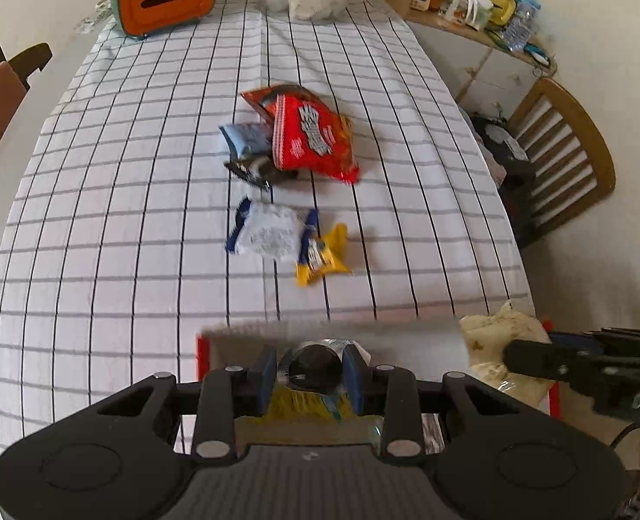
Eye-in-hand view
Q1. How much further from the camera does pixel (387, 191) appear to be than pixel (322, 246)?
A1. 0.074 m

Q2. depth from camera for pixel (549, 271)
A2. 0.890 m

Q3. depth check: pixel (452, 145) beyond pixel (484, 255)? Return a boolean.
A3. True

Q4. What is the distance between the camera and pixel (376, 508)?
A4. 0.041 m

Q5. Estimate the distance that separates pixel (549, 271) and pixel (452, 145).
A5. 0.752 m

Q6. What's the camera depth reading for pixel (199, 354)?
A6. 0.171 m

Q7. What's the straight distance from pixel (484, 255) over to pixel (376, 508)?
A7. 0.386 m

